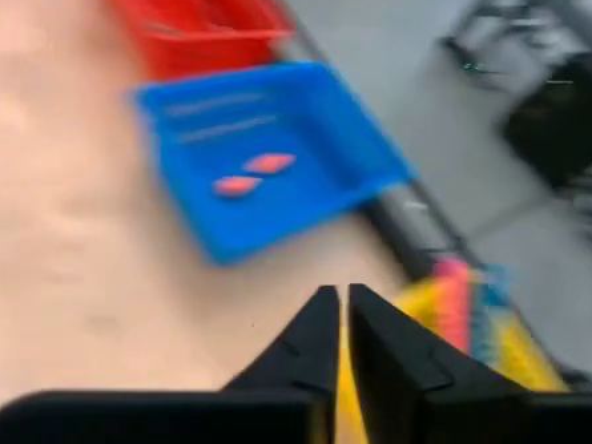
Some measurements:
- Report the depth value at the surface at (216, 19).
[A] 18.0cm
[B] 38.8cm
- B
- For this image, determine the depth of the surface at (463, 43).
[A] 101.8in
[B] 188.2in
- A
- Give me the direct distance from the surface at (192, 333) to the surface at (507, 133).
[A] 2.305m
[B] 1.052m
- A
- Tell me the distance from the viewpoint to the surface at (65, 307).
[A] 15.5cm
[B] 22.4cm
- B
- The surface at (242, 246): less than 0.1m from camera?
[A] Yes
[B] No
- B
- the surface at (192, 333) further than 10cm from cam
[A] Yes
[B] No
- A
